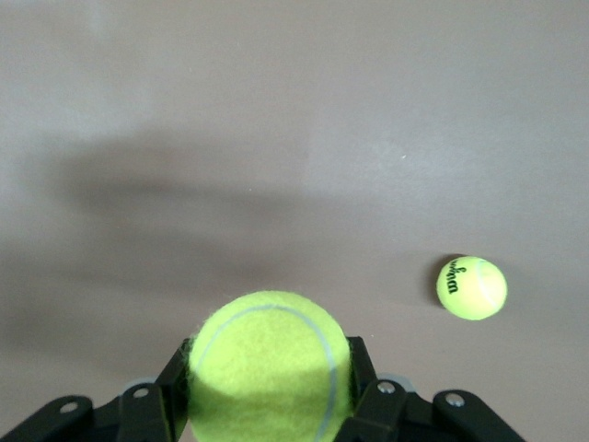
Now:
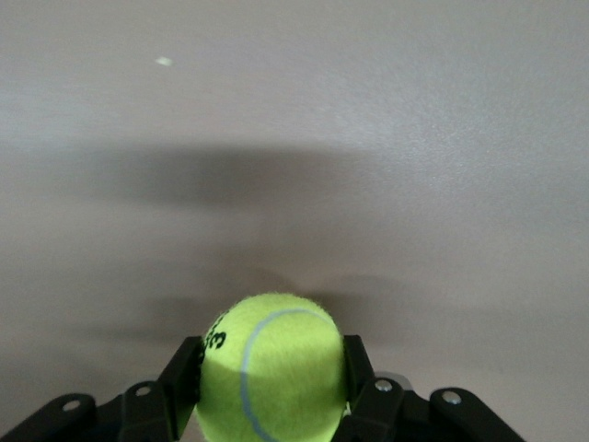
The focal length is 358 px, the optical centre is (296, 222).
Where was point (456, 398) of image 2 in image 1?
on the gripper
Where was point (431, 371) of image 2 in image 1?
[524, 308]
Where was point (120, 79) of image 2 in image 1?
[385, 165]
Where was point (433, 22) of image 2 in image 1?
[531, 147]
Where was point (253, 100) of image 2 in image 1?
[447, 177]
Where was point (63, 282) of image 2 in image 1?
[342, 257]
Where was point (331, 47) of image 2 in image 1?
[484, 156]
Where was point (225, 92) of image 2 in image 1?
[434, 173]
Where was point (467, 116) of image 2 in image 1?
[545, 187]
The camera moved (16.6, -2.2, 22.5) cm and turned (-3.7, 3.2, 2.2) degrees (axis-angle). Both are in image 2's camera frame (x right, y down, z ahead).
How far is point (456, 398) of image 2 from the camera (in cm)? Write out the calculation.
In image 1: it moves with the camera, so can't triangulate
Estimated depth ≈ 10.3 cm
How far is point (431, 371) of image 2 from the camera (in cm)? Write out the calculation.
In image 1: (524, 308)
Lens distortion: small
With the camera's turn undone = (524, 308) rotated by (3.7, -3.2, -2.2) degrees = (497, 273)
Shift in y = 273 − 371 = -98 px
Pixels from centre = 273 − 222 = 51 px
Depth = (focal length × move down − pixels from centre × move ahead) / shift = (358 × (-2.2) − 51 × 22.5) / (-98) = (-787.6 − 1147.5) / (-98) = -1935.1 / (-98) = 19.7 cm
